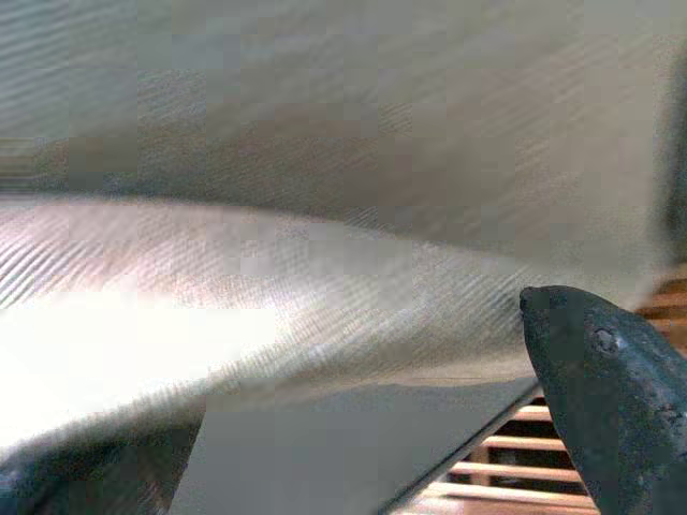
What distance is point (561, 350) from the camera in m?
0.081

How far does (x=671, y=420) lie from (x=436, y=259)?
0.050m

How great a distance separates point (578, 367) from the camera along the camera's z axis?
0.253ft

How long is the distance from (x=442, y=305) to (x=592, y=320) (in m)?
0.028

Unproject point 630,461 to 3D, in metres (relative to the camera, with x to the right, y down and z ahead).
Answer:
(0.041, 0.031, 0.063)

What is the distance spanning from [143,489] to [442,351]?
0.060 m

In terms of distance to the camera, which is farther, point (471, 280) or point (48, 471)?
point (471, 280)

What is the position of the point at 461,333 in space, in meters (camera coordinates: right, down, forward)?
(0.025, 0.017, 0.094)

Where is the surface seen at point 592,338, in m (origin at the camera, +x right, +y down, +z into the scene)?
(0.044, 0.015, 0.077)

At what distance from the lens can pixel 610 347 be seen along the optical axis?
0.074 metres

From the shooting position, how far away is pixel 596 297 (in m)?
0.086

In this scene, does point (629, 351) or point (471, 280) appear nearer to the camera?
point (629, 351)

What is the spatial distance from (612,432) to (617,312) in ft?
0.074

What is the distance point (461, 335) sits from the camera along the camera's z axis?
94 mm

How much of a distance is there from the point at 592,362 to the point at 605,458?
0.050ft

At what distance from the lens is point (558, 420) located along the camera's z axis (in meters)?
0.078

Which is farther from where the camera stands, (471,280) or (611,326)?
(471,280)

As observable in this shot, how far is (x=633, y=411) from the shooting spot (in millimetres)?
64

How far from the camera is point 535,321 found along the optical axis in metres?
0.090

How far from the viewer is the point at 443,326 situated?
0.306ft
